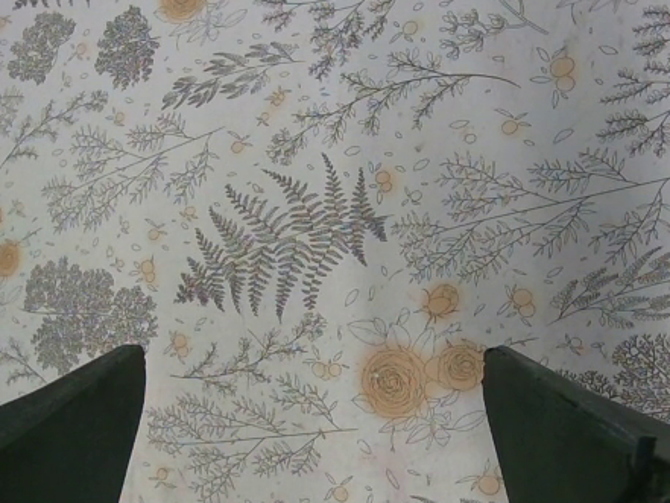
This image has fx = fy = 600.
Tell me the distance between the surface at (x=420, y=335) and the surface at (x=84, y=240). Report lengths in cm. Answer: 26.7 cm
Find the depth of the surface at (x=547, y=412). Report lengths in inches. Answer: 4.2 in
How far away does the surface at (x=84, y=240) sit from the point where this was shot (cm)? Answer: 45.0 cm
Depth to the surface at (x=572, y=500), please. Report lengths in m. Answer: 0.097 m
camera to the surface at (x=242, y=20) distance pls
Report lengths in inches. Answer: 16.6 in
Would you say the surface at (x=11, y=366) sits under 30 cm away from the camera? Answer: no
